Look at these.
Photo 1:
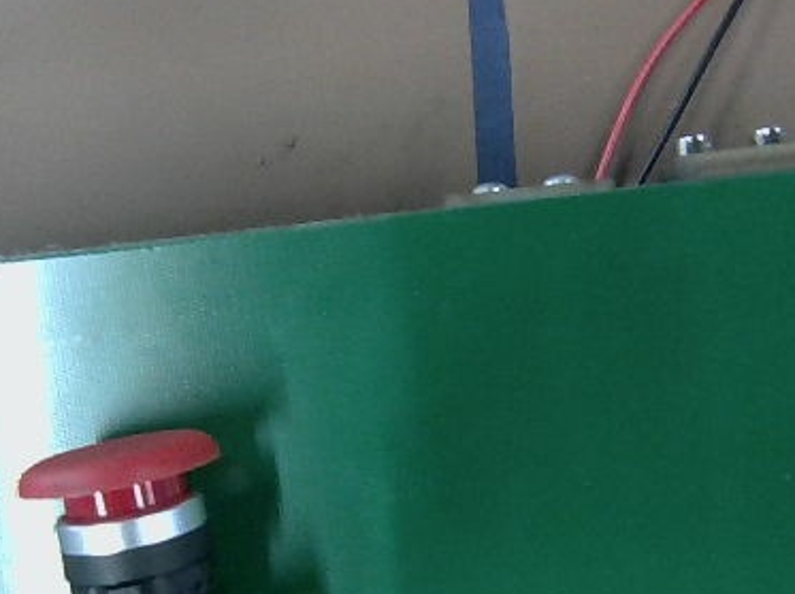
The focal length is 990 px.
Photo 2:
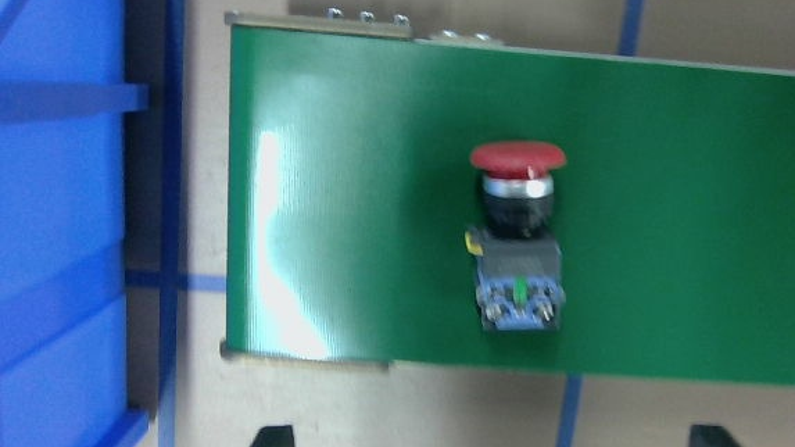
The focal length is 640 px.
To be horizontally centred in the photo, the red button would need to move left.
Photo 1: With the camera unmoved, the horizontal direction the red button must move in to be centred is right.
